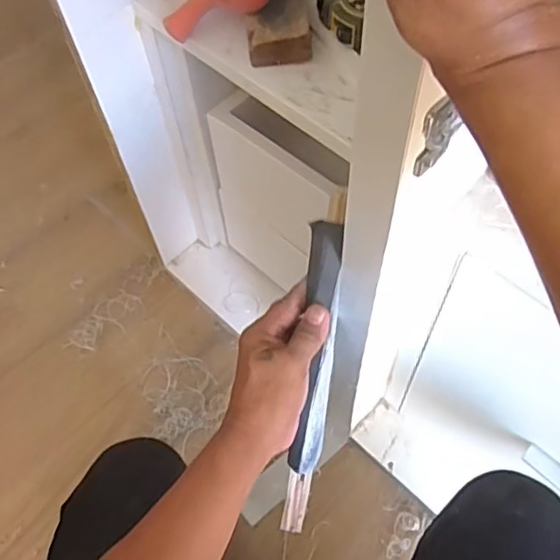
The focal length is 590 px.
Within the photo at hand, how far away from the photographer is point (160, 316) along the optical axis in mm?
955

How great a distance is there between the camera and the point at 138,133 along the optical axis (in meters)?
0.745

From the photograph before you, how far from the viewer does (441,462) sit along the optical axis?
0.812 metres

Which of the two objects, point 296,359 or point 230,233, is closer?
point 296,359

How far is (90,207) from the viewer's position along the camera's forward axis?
41.95 inches

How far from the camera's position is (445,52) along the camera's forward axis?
0.761ft

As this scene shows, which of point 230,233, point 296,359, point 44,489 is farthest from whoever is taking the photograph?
point 230,233

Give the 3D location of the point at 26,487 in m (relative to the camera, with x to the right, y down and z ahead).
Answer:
(-0.361, 0.296, 0.835)

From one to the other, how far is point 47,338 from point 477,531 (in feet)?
2.332

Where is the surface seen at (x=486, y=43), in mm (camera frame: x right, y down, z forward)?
(79, -90, 222)

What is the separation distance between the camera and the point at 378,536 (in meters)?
0.778

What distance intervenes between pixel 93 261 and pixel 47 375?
210mm

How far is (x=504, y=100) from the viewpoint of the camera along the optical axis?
222mm

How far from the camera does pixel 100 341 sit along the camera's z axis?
926 millimetres

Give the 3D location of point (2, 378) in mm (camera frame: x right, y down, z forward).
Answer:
(-435, 154, 919)

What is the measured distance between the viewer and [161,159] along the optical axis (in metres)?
0.807

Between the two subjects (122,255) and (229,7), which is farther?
(122,255)

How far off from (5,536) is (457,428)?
2.098 feet

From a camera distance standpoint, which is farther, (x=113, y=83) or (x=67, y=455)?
(x=67, y=455)

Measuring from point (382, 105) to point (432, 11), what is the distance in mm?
102

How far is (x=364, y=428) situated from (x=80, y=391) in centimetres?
43.0

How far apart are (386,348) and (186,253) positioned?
37.9cm

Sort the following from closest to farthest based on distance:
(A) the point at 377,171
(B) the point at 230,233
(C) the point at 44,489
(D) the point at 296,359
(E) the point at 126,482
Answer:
1. (A) the point at 377,171
2. (D) the point at 296,359
3. (E) the point at 126,482
4. (C) the point at 44,489
5. (B) the point at 230,233
